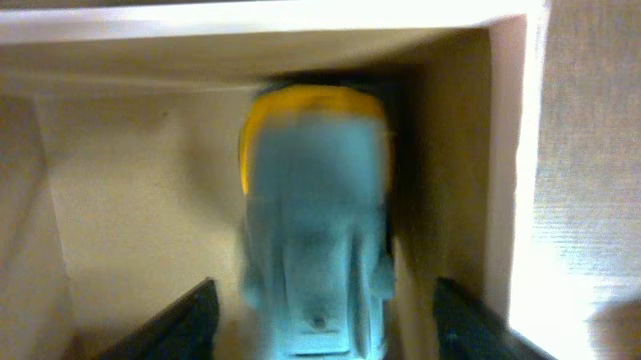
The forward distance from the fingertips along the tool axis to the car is 0.029 m.
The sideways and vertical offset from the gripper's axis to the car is 0.001 m to the left and 0.040 m up.
